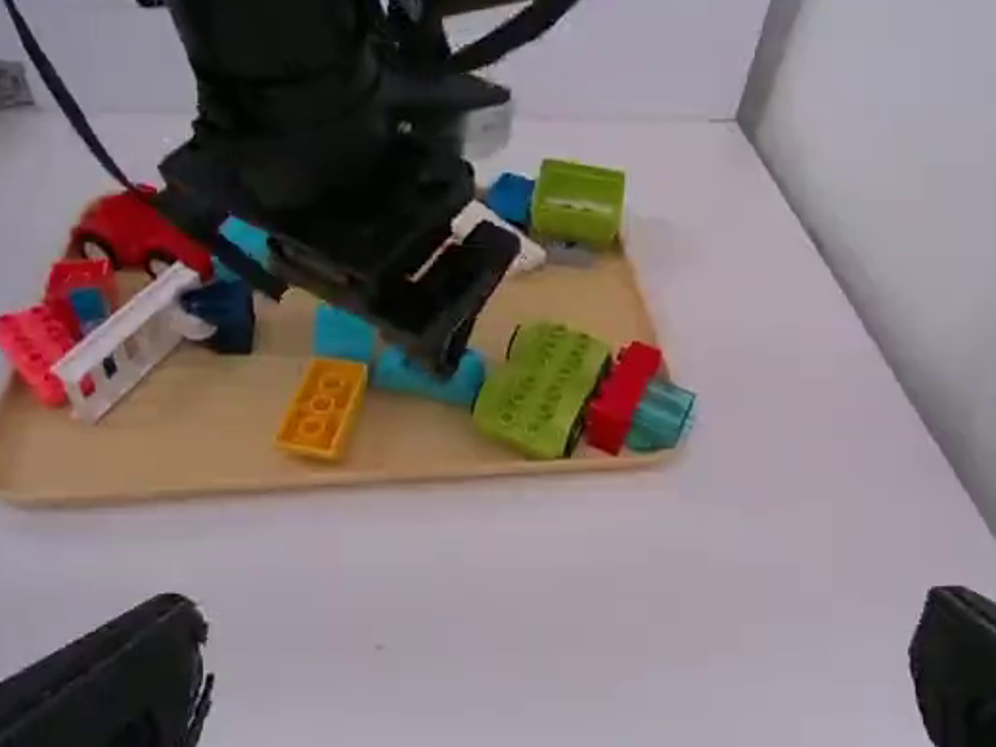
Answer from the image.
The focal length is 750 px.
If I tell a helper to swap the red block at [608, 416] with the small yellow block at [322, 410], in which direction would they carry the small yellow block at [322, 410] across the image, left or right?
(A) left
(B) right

B

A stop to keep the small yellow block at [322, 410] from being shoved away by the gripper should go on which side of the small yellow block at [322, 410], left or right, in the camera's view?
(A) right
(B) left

B

